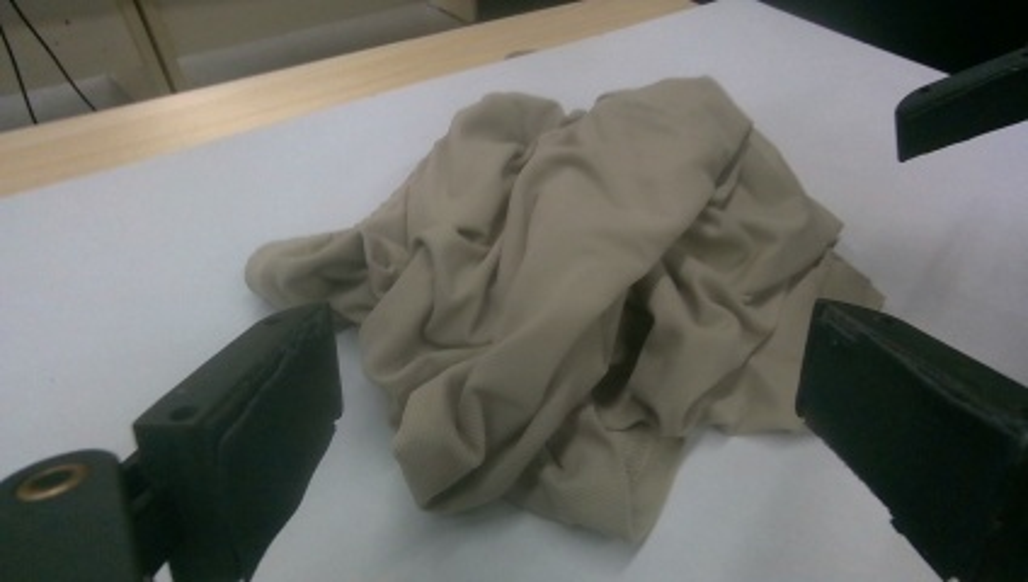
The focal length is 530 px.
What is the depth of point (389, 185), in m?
0.258
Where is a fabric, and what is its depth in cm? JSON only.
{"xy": [575, 284], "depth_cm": 14.1}
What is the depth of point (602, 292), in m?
0.141
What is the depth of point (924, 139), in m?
0.186
